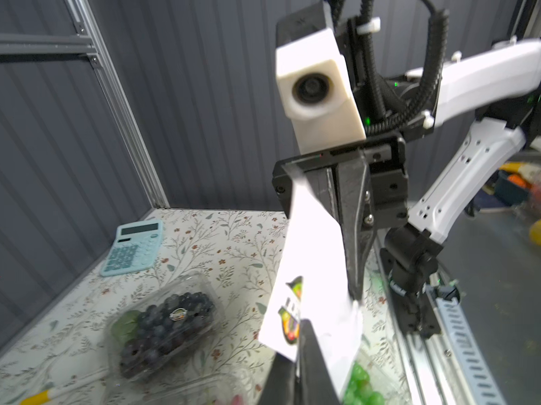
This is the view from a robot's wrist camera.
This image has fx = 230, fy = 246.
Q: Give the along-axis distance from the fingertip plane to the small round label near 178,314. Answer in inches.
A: 7.9 in
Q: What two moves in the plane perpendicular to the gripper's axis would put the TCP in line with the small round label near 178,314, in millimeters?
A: 200 mm left; 245 mm down
